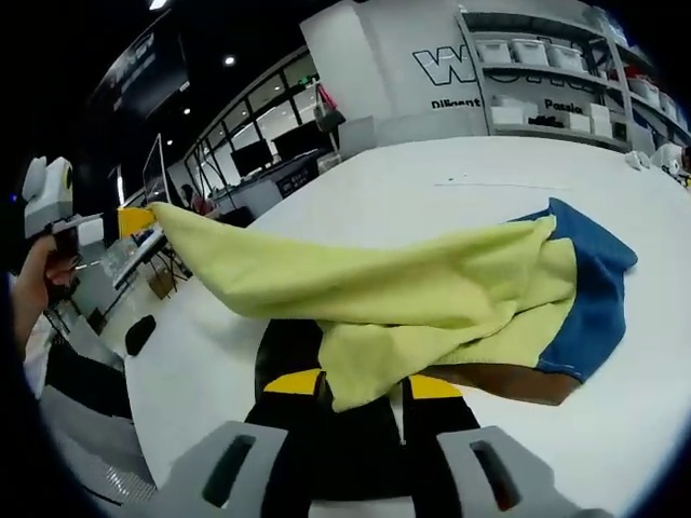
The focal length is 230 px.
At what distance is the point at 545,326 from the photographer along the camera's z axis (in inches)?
4.38

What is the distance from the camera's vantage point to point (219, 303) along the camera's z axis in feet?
0.913

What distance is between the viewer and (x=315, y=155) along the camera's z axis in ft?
7.033

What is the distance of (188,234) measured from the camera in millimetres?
156

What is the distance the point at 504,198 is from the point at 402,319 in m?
0.264

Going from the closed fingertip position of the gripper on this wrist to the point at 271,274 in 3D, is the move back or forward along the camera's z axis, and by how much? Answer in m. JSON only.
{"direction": "forward", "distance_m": 0.022}

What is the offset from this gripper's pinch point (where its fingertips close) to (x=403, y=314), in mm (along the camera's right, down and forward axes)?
(16, -28, 9)

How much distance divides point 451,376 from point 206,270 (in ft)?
0.636

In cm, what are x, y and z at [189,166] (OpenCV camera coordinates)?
(-470.7, -287.8, 453.6)

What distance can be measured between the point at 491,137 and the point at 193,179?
686.9 cm

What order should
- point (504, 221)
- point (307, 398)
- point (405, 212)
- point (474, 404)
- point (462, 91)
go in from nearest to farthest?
point (307, 398)
point (474, 404)
point (504, 221)
point (405, 212)
point (462, 91)

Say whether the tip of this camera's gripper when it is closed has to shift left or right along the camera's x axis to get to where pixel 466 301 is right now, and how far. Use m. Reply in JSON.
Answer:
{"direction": "right", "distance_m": 0.058}

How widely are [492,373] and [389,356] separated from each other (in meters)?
0.065

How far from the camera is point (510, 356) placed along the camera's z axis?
110 millimetres

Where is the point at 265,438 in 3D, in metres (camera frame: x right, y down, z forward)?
(-0.029, 0.053, 0.052)

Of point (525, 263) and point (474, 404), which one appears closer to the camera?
point (474, 404)

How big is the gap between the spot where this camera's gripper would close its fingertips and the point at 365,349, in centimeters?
1.2

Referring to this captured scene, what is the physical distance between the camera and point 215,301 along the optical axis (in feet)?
0.941

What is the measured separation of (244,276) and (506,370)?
186 millimetres

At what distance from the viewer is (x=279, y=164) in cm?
206.3

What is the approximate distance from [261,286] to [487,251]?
15.5 cm

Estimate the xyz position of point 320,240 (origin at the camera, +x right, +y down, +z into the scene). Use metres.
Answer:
(-0.056, -0.044, 0.325)

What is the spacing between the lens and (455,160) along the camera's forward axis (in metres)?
0.474

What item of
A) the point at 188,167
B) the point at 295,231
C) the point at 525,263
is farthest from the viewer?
the point at 188,167

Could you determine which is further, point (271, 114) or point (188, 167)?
point (188, 167)

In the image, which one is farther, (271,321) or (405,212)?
(405,212)

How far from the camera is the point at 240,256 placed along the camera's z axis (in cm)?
15.7
